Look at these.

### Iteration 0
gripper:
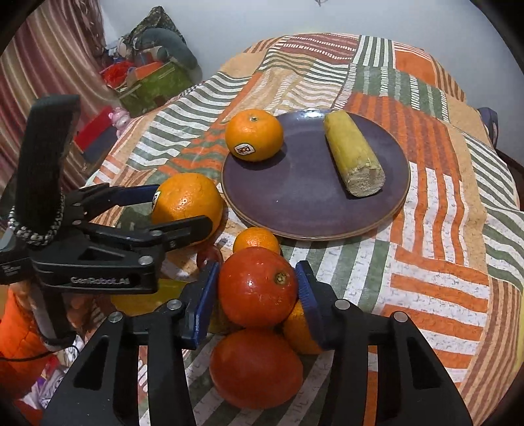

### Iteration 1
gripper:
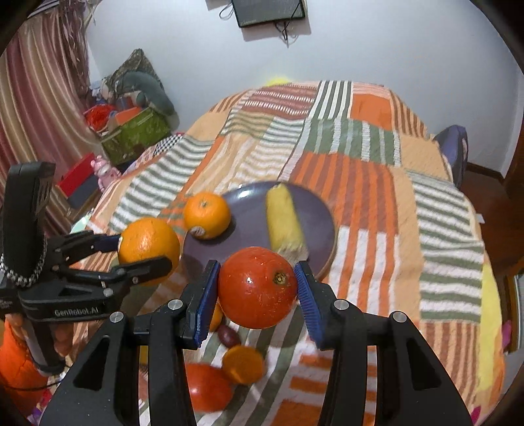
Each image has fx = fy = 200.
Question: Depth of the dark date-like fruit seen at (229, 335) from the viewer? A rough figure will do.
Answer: Measured from the camera, the dark date-like fruit seen at (229, 335) is 16 cm away.

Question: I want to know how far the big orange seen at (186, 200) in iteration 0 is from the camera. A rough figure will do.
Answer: The big orange seen at (186, 200) in iteration 0 is at a depth of 15 cm.

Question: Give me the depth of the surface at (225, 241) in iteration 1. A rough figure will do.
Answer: The z-distance from the camera to the surface at (225, 241) in iteration 1 is 26 cm.

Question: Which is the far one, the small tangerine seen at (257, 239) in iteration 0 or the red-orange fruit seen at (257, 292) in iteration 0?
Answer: Ranking the small tangerine seen at (257, 239) in iteration 0 and the red-orange fruit seen at (257, 292) in iteration 0 by depth, the farther comes out as the small tangerine.

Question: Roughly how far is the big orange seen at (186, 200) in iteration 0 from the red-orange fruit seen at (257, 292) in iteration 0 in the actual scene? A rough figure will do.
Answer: The Euclidean distance from the big orange seen at (186, 200) in iteration 0 to the red-orange fruit seen at (257, 292) in iteration 0 measures 9 cm.

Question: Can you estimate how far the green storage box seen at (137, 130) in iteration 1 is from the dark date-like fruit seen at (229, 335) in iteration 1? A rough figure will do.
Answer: The segment joining the dark date-like fruit seen at (229, 335) in iteration 1 and the green storage box seen at (137, 130) in iteration 1 has a length of 154 cm.

